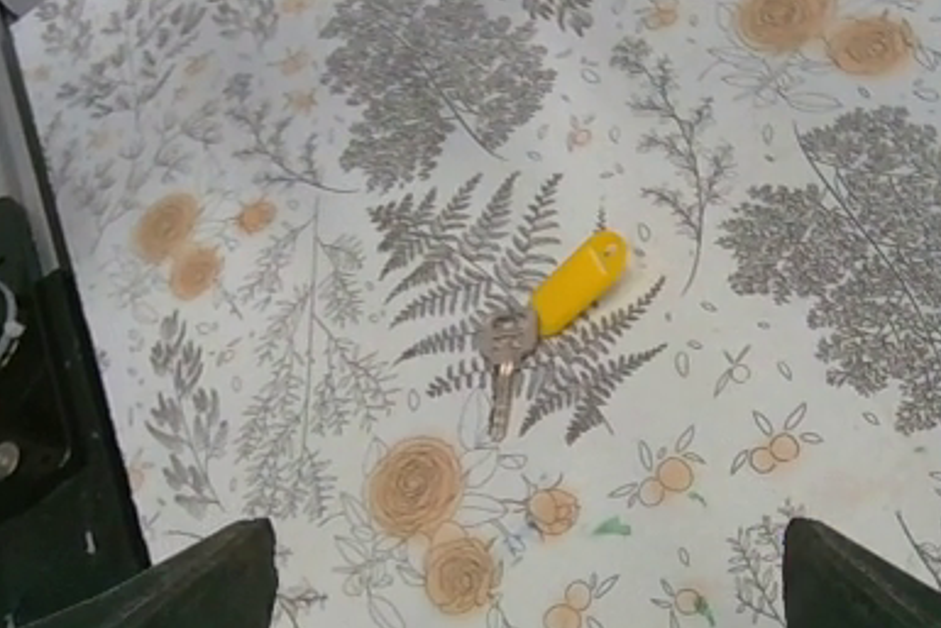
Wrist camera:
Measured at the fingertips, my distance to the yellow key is 216 mm.
